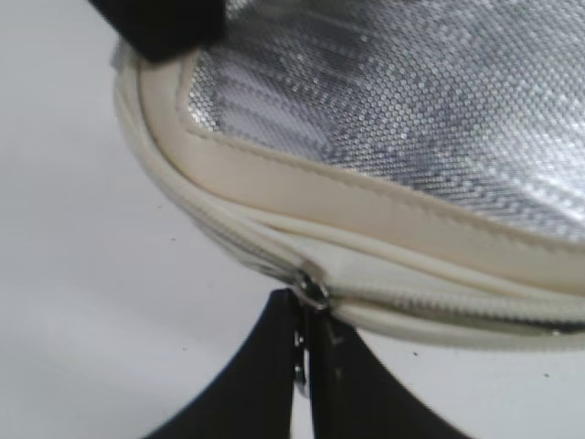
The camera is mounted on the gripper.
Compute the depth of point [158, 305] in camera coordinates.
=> 27.6 centimetres.
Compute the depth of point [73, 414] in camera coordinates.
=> 29.5 centimetres.
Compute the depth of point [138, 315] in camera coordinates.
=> 28.0 centimetres.
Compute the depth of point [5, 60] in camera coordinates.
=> 31.5 centimetres.
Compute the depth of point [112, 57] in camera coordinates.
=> 27.8 centimetres.
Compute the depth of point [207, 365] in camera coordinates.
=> 26.5 centimetres.
